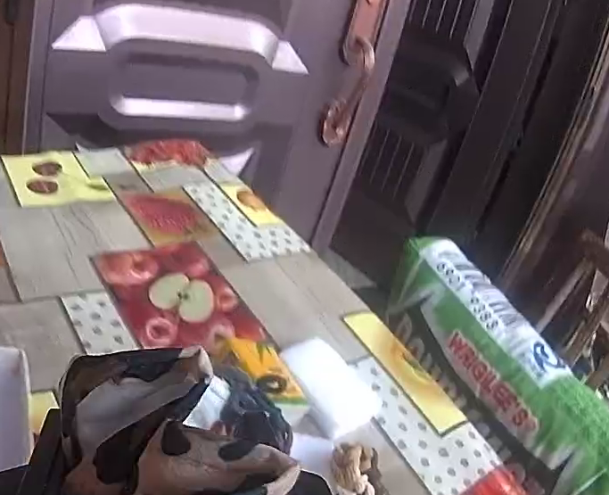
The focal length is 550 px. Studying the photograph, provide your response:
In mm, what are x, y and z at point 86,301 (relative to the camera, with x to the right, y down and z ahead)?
(-197, 49, 470)

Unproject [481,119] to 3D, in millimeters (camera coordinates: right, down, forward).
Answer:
(633, -444, 1823)

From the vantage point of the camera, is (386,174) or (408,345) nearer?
(408,345)

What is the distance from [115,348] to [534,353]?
55.0cm

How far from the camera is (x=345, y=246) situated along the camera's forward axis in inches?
89.08

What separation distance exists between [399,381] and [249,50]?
730 mm

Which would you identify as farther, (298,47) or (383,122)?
(383,122)

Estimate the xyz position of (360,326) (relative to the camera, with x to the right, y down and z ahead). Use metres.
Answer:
(0.060, 0.080, 0.565)

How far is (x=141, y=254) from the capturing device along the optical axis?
1.824 ft

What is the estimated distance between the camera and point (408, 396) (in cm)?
50.2

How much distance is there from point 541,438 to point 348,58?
2.699ft

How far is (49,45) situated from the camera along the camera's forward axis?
2.609 feet

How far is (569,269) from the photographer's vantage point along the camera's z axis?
85.6cm

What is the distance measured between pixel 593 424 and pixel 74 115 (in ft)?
3.07

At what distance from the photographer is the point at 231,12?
95.2 cm

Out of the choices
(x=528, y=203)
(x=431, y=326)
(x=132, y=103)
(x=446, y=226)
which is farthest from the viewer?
(x=446, y=226)

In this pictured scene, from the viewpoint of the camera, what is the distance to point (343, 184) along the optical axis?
4.406 feet

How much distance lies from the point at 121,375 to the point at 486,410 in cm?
69.3

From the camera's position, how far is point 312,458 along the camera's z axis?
0.38m

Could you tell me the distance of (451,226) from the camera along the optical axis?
2.00 meters

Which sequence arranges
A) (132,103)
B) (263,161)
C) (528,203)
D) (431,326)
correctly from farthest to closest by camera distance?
1. (528,203)
2. (263,161)
3. (132,103)
4. (431,326)

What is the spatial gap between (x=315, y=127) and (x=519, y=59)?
3.062 ft

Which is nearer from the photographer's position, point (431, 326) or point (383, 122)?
point (431, 326)
